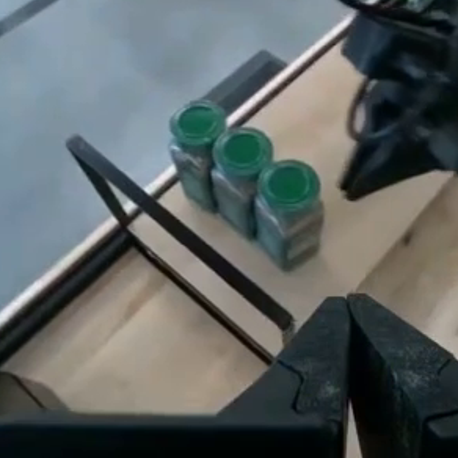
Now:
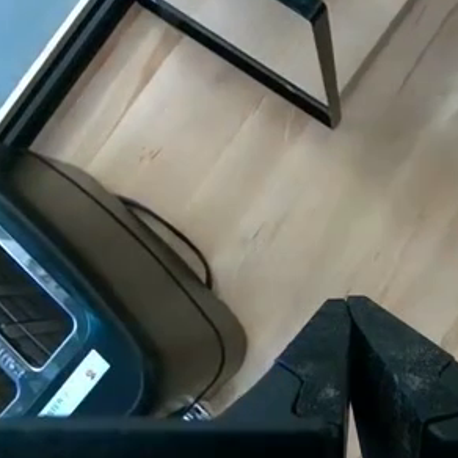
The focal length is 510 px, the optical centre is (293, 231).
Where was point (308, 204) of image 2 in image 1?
hidden
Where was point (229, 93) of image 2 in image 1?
[201, 337]
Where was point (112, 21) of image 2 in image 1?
[109, 261]
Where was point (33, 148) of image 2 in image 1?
[9, 366]
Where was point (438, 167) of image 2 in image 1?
hidden
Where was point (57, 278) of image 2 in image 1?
out of view
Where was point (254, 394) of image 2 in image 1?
on the gripper
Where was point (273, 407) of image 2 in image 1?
on the gripper
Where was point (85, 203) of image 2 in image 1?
hidden
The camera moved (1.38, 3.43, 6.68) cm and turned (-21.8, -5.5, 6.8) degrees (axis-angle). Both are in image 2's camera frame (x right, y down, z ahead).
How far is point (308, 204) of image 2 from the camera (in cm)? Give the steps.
Same point in image 1: hidden, so can't triangulate
Depth by eye ≈ 39.2 cm
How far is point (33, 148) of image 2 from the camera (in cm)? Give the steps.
Same point in image 1: (9, 366)
Lens distortion: small
Corrected for the turn = (9, 366) rotated by (21.8, 5.5, -6.8) degrees = (84, 195)
Parallax in x = 84 − 33 = 51 px
Pixels from centre = 84 − 293 = -209 px
Depth = (focal length × move right − pixels from centre × move ahead) ÷ parallax = (510 × 1.38 − (-209) × 6.68) ÷ 51 = (703.8 − (-1396.12)) ÷ 51 = 2099.92 ÷ 51 = 41.2 cm
